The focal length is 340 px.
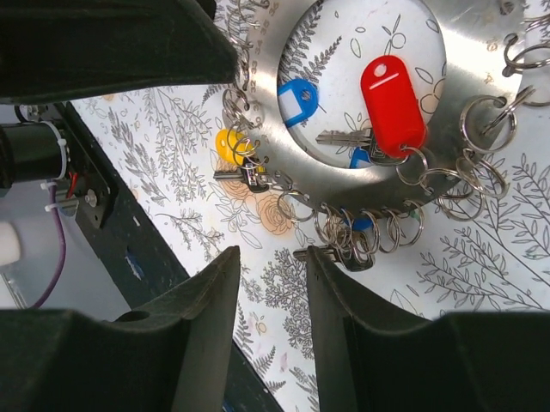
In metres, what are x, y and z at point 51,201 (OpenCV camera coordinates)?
(-0.304, -0.012, 0.453)

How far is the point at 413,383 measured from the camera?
0.043 meters

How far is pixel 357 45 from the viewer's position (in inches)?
6.49

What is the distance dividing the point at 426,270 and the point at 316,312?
84mm

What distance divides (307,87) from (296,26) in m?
0.035

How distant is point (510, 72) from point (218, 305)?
5.51 inches

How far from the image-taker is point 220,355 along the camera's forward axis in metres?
0.100

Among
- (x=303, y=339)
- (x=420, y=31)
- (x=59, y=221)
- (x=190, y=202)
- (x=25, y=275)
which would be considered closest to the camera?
(x=420, y=31)

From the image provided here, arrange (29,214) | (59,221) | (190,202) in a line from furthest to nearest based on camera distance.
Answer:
(29,214) > (59,221) > (190,202)

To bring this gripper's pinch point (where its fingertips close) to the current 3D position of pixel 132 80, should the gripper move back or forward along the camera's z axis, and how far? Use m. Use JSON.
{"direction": "back", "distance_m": 0.038}

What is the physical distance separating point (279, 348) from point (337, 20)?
21.3 cm

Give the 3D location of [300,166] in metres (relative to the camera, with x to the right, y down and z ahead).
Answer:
(0.015, -0.025, 0.198)

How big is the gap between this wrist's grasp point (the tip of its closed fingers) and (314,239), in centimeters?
6.2

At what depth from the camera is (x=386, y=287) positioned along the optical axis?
18.4cm

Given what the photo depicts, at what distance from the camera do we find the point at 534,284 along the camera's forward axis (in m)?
0.141

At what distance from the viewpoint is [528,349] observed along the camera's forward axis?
0.032m

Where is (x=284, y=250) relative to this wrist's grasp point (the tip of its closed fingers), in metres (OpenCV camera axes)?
(0.007, 0.007, 0.073)

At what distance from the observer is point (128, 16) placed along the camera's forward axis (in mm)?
100

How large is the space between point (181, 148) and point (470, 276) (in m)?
0.211

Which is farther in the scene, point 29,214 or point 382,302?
point 29,214

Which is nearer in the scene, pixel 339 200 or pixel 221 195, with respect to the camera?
pixel 339 200

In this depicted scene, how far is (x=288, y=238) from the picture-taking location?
21.8cm

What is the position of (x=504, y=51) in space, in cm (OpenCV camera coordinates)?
(9.0, -6.2, 13.1)

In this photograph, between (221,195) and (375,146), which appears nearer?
(375,146)

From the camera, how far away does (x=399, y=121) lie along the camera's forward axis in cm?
15.3

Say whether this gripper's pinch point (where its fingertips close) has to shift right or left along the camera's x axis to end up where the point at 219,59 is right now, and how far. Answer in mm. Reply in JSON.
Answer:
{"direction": "left", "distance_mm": 19}

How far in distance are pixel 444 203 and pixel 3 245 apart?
2.278 feet
